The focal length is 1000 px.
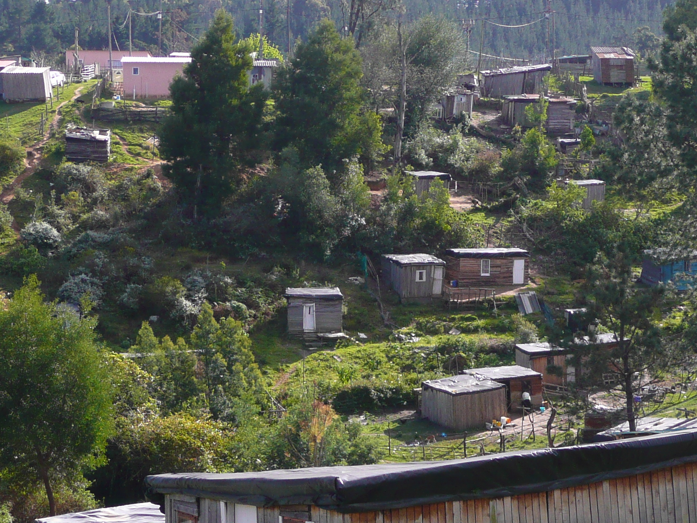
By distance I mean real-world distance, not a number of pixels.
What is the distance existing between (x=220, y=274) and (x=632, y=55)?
151ft

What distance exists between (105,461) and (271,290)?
18189 millimetres

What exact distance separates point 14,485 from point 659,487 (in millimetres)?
19223

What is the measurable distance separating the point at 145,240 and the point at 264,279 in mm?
6259

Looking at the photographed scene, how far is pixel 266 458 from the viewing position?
24408 mm

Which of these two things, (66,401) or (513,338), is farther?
(513,338)

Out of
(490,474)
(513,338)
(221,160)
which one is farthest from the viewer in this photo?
(221,160)

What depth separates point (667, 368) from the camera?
26.6 meters

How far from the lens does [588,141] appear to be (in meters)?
57.8

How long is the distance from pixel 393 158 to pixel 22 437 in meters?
35.3

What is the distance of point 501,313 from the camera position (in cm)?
4201

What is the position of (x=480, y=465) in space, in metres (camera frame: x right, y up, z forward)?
(1.09, -1.69, 8.23)

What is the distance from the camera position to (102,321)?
38606mm

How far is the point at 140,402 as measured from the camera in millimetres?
28001

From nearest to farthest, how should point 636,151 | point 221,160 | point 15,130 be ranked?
point 636,151
point 221,160
point 15,130

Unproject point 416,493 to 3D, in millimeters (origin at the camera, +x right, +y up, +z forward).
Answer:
(547, -1855, 7990)

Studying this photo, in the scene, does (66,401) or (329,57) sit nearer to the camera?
(66,401)

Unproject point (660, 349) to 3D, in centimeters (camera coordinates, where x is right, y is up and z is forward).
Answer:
(834, -235, 2629)

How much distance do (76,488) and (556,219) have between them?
3068cm

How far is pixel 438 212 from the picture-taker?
47.5m

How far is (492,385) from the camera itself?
1281 inches

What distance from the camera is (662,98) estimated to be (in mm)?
29922

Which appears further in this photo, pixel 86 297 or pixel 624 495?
pixel 86 297
